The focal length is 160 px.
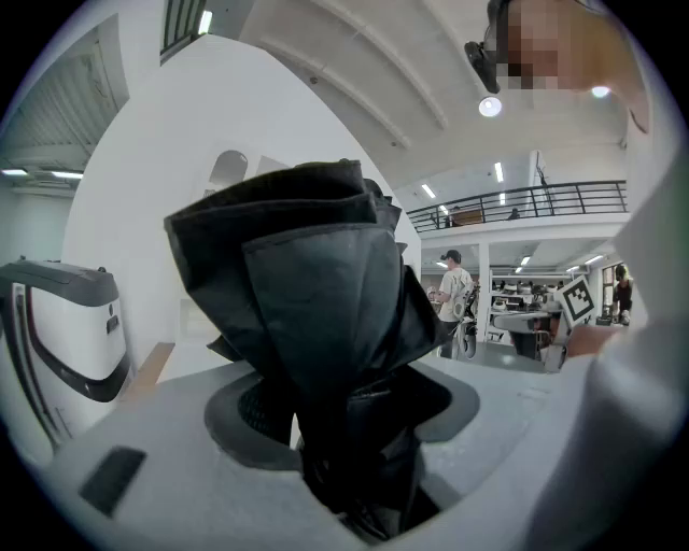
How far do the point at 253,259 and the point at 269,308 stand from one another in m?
0.021

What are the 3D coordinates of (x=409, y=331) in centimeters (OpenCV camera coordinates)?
(3.3, 3.0, 7.8)

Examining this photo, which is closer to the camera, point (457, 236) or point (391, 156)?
point (457, 236)

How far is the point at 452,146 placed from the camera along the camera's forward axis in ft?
13.161

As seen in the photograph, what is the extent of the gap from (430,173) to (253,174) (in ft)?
21.231

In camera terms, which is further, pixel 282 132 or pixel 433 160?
pixel 433 160

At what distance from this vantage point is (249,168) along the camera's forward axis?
78.9 cm

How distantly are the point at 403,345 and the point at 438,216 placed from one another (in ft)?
19.975

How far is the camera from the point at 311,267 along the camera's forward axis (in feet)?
0.207

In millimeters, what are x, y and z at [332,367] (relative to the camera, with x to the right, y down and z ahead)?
(-6, 45, 70)

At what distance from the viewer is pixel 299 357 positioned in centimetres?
6.6

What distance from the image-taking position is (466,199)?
4302 millimetres

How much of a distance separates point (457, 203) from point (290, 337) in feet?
21.064

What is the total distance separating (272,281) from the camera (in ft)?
0.206

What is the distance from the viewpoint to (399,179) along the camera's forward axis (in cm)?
577.0

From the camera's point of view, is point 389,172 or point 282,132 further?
point 389,172

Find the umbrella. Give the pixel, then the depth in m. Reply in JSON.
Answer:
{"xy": [312, 312], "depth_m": 0.066}

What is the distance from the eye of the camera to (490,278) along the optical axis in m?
3.405
